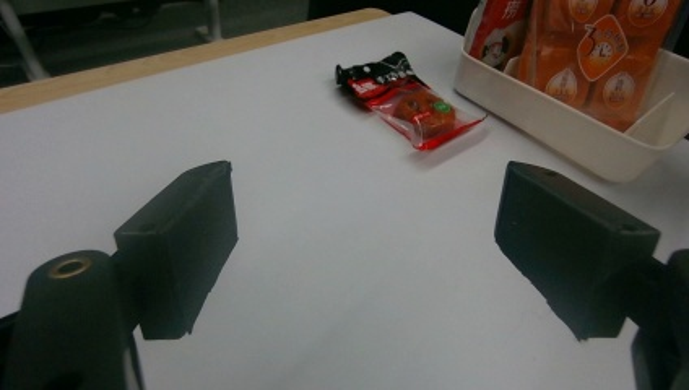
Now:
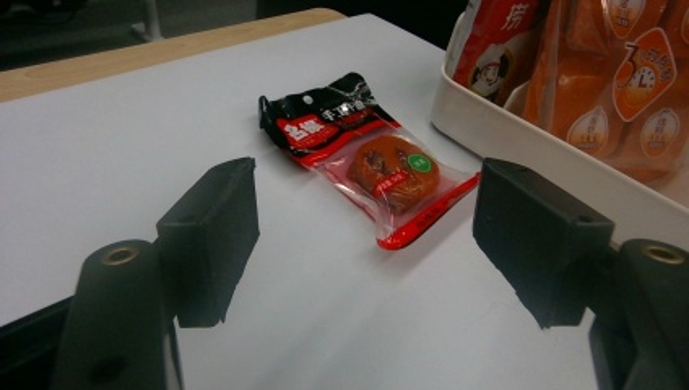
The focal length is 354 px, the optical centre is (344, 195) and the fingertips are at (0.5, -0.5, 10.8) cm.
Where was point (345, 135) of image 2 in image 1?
[392, 91]
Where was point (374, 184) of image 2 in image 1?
[411, 117]
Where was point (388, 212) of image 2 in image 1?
[420, 133]
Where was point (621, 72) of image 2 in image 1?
[583, 45]
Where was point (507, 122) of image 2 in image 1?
[505, 82]
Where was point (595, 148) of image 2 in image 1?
[567, 99]
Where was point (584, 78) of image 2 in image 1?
[557, 50]
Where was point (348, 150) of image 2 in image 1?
[394, 99]
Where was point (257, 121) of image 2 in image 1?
[334, 81]
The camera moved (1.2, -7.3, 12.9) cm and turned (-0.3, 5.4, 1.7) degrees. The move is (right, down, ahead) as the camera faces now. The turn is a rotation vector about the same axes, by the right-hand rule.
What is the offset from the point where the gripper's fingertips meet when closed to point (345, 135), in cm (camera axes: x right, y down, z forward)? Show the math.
In image 1: (392, 91)
Lens distortion: small
Corrected for the turn = (392, 91) rotated by (0.3, -5.4, -1.7) degrees = (355, 89)
Shift in y = 89 - 135 = -46 px
Pixels from centre = 89 - 195 = -106 px
Depth = (focal length * move down - pixels from centre * move ahead) / shift = (354 * (-7.3) - (-106) * 12.9) / (-46) = (-2584.2 - (-1367.4)) / (-46) = -1216.8 / (-46) = 26.5 cm
Right of the camera = (x - centre x) * depth / focal length = (345 - 344) * 26.5 / 354 = 0.1 cm
Down from the camera = (y - centre y) * depth / focal length = (135 - 195) * 26.5 / 354 = -4.5 cm
From the fingertips = (right, down, depth) - fingertips = (0.1, -4.5, 26.5) - (0.5, -0.5, 10.8) = (-0.4, -4.0, 15.7) cm
Between the fingers? no
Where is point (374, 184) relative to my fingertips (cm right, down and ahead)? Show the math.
In image 1: (411, 117)
Lens distortion: small
Corrected for the turn = (411, 117) rotated by (0.3, -5.4, -1.7) degrees = (375, 115)
Shift in y = 115 - 184 = -69 px
Pixels from centre = 115 - 195 = -80 px
Depth = (focal length * move down - pixels from centre * move ahead) / shift = (354 * (-7.3) - (-80) * 12.9) / (-69) = (-2584.2 - (-1032)) / (-69) = -1552.2 / (-69) = 22.5 cm
Right of the camera = (x - centre x) * depth / focal length = (374 - 344) * 22.5 / 354 = 1.9 cm
Down from the camera = (y - centre y) * depth / focal length = (184 - 195) * 22.5 / 354 = -0.7 cm
From the fingertips = (right, down, depth) - fingertips = (1.9, -0.7, 22.5) - (0.5, -0.5, 10.8) = (1.4, -0.2, 11.7) cm
Between the fingers? no
